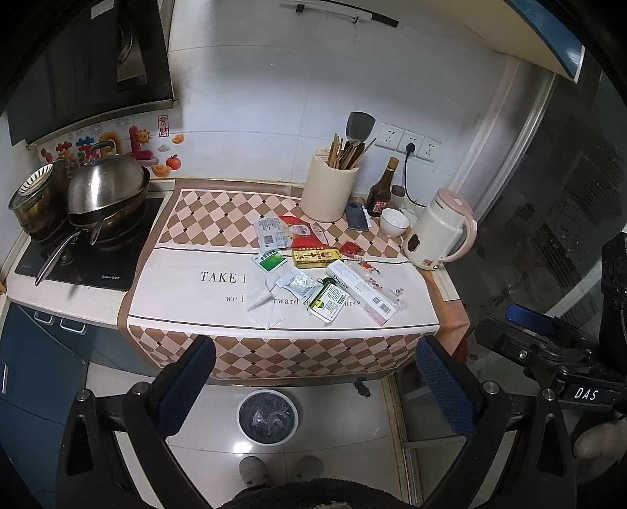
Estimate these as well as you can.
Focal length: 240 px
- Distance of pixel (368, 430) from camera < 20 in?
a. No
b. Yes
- a.
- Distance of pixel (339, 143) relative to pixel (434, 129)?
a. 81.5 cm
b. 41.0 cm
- b.
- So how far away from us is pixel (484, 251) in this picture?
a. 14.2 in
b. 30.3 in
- b.
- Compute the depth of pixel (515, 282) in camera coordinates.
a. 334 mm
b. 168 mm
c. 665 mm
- c.
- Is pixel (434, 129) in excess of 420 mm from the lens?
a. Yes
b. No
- a.
